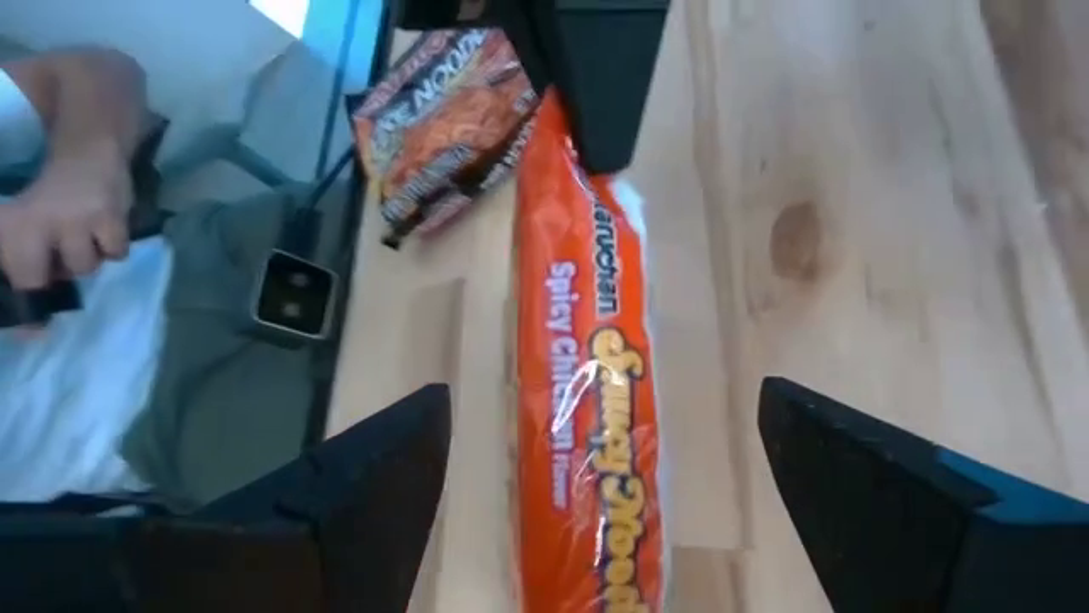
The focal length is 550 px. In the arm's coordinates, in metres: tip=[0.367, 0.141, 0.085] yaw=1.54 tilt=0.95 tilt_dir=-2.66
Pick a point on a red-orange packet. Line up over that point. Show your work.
Red-orange packet: at (591, 542)
Spot straight below the gripper: (611, 403)
Error right in the picture: about -0.007 m
Error up in the picture: about -0.025 m
Picture right, in the arm's axes = (cos(yaw), sin(yaw)) = (cos(1.54), sin(1.54)) = (0.031, 1.000)
Picture up, in the arm's axes = (-sin(yaw), cos(yaw)) = (-1.000, 0.031)
Move = error right * picture right + error up * picture up = -0.007 * (0.031, 1.000) + (-0.025) * (-1.000, 0.031) = (0.025, -0.008) m
Goal = tip + move = (0.367, 0.141) + (0.025, -0.008) = (0.392, 0.133) m
Length of the move = sqrt(0.025^2 + (-0.008)^2) = 0.026 m
Lined up before the move (within 0.02 m)? 0.026 >= 0.02, so no
